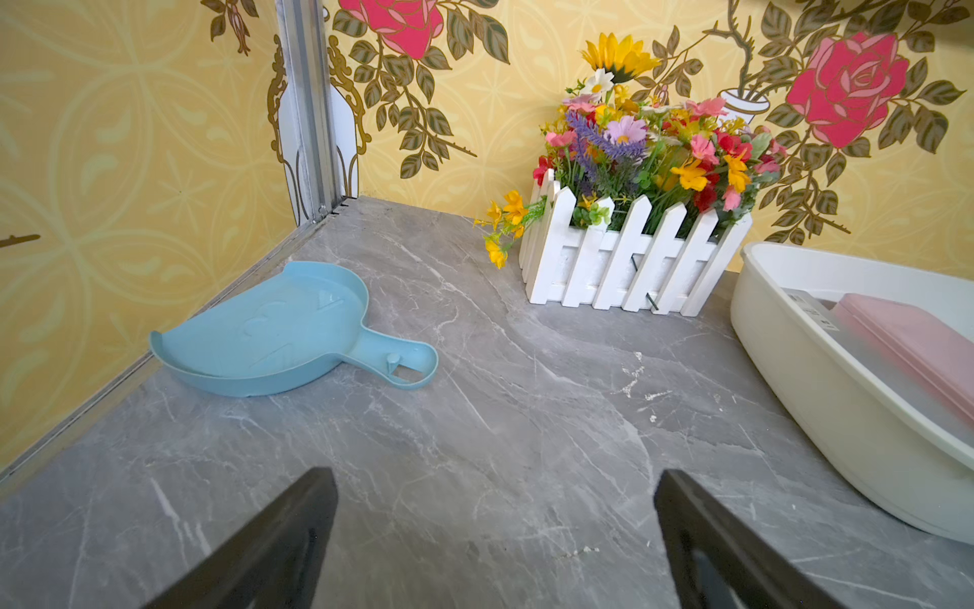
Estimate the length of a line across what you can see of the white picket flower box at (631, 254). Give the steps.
Actual span ≈ 11.9 cm
Edges: (620, 306), (644, 196)
Span in the image = √((644 − 620)² + (306 − 196)²) = 113 px
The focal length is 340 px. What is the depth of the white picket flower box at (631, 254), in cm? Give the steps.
Distance = focal length × actual span / span in the image = 340 × 11.9 / 113 = 35.8 cm
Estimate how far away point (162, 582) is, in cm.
15.5
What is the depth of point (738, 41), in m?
0.396
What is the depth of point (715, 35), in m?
0.395
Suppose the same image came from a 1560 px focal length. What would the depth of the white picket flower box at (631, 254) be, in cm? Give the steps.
Distance = focal length × actual span / span in the image = 1560 × 11.9 / 113 = 164.3 cm
